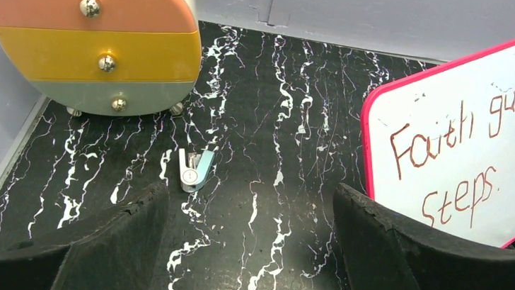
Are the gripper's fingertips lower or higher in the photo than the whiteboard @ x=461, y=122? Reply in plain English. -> In the photo, the gripper's fingertips appear lower than the whiteboard @ x=461, y=122.
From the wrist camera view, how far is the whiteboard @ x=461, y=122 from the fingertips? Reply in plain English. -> Measured from the fingertips, the whiteboard @ x=461, y=122 is 0.292 m away.
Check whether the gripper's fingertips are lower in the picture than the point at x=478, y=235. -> No.
